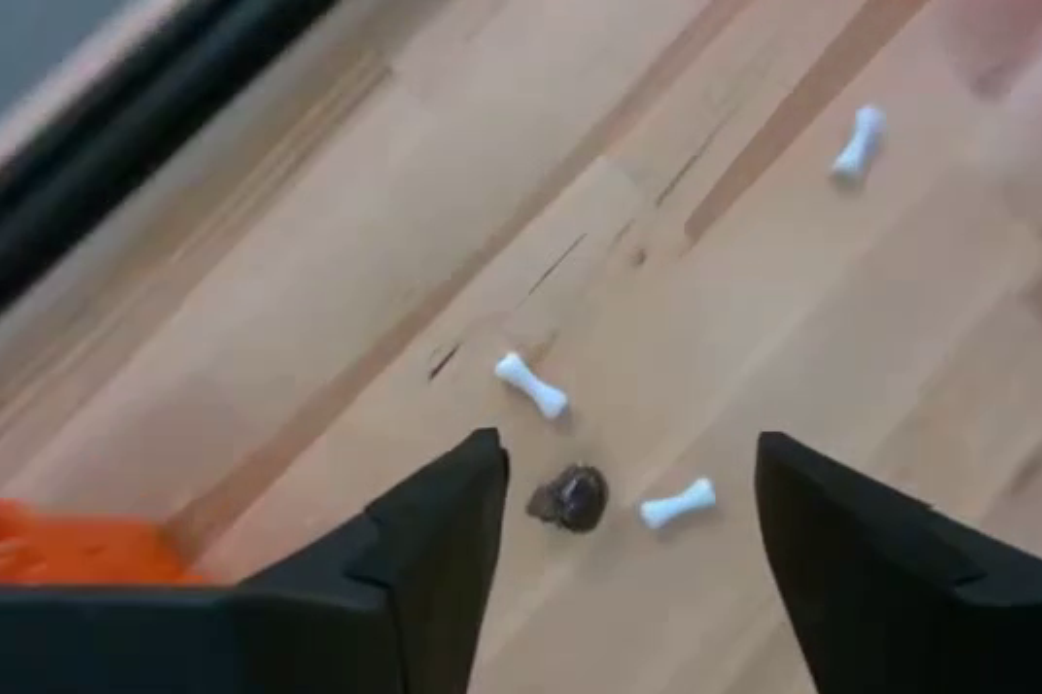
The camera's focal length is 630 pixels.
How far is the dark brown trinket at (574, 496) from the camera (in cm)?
19.5
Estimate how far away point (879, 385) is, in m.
0.213
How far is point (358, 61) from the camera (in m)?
0.204
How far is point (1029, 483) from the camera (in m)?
0.216
